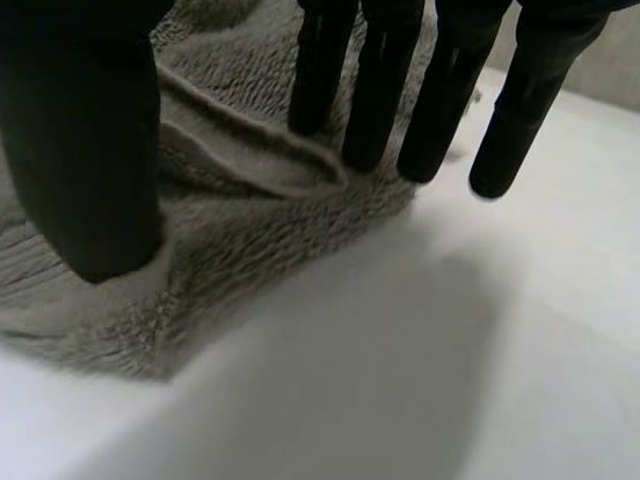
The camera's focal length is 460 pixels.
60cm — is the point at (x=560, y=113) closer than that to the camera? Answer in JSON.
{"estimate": true}
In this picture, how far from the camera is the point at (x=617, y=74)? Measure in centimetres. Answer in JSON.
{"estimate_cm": 56.9}
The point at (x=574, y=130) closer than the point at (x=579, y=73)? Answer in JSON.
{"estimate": true}
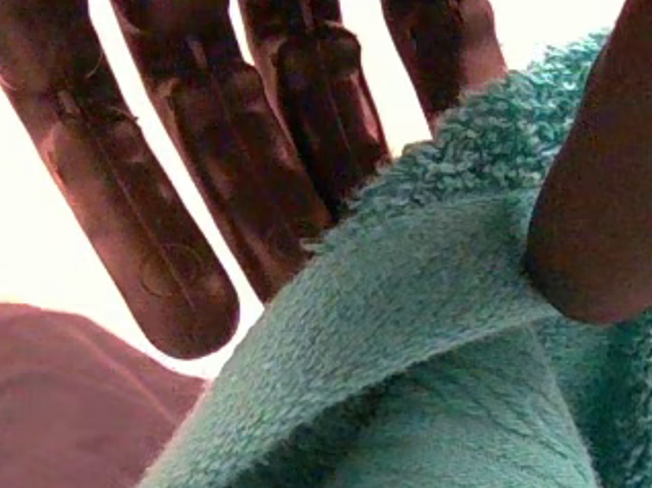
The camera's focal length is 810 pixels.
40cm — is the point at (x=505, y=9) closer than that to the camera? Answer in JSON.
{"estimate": false}
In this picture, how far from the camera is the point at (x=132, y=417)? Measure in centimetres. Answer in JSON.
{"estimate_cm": 33.8}
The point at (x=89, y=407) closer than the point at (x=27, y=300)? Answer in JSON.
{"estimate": true}
